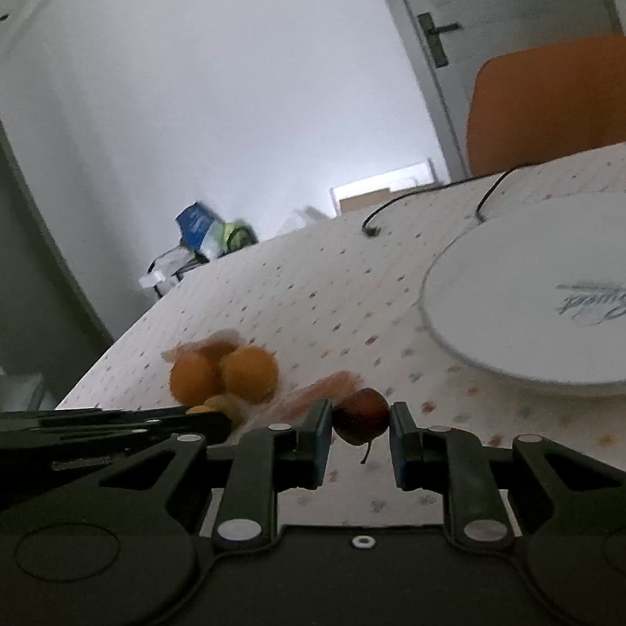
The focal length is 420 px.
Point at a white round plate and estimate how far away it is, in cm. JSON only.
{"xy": [602, 294], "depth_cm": 23.2}
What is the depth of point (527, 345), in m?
0.221
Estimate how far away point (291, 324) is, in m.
0.361
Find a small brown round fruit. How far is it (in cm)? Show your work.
Position in the image: (362, 415)
Edge pixels: (345, 397), (377, 436)
Apparent size = √((377 − 345)² + (436 − 397)²) = 50 px
True size ≈ 1.6 cm
Distance = focal length × true size ÷ apparent size = 420 × 1.6 ÷ 50 = 13.4 cm
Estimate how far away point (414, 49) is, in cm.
139.0
